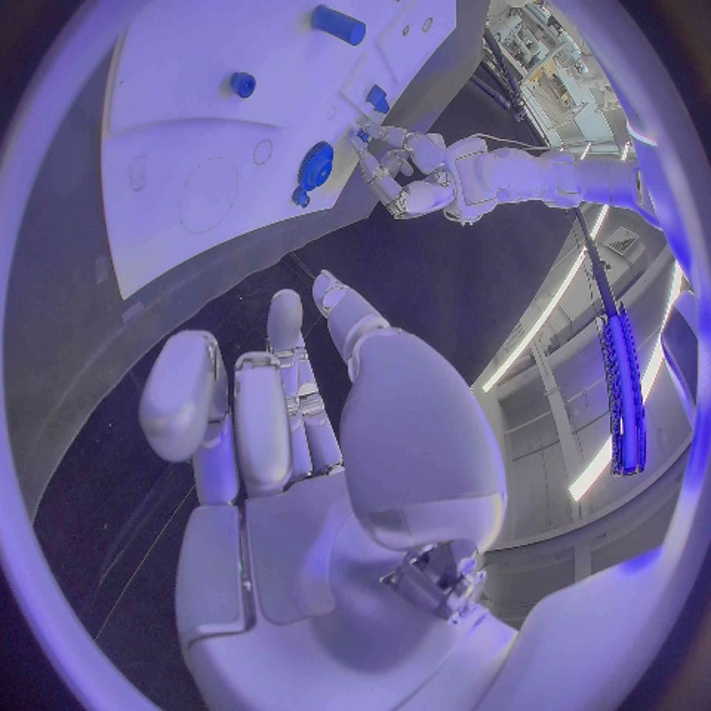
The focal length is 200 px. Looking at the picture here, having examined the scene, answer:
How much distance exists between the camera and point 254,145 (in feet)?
0.469

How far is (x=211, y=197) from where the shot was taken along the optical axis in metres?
0.142

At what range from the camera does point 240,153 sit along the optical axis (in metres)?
0.137

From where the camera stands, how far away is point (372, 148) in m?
0.362

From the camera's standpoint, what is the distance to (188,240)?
14.7 cm

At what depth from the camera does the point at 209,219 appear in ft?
0.517

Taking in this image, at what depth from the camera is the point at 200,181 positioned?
4.72 inches
